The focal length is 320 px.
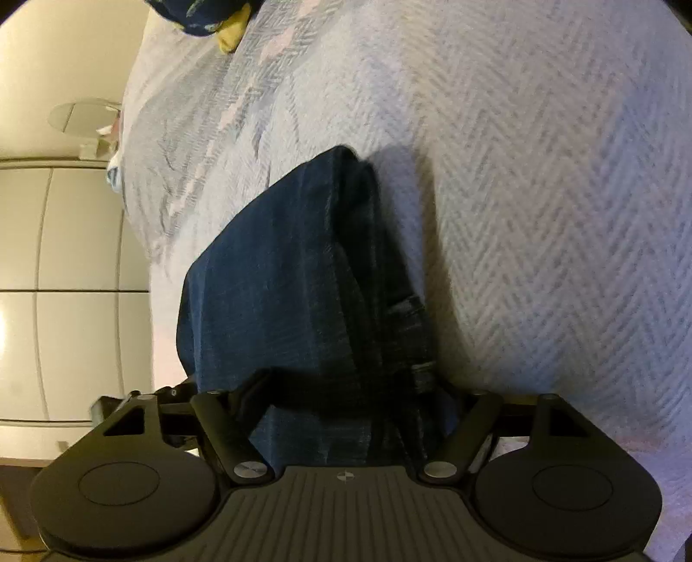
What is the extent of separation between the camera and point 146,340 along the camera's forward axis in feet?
6.075

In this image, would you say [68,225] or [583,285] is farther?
[68,225]

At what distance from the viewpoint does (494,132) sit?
0.115 metres

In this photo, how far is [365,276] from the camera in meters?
0.143

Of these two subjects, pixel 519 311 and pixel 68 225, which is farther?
pixel 68 225

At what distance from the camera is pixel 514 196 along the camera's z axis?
115 millimetres

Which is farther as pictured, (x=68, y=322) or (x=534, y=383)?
(x=68, y=322)

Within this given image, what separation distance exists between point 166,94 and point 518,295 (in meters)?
0.775

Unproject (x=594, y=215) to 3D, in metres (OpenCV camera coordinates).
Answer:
(0.097, -0.030, 0.090)

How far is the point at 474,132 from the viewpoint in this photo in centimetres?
12.1

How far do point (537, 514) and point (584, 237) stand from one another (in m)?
0.102

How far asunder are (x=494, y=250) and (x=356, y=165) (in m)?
0.078

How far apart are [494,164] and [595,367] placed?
0.096 meters

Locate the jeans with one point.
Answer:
[303, 277]

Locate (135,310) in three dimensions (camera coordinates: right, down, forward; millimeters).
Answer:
(-1343, 108, 1812)

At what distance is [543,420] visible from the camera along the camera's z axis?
2.64 inches

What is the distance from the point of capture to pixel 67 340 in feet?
4.930

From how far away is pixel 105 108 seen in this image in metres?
1.095
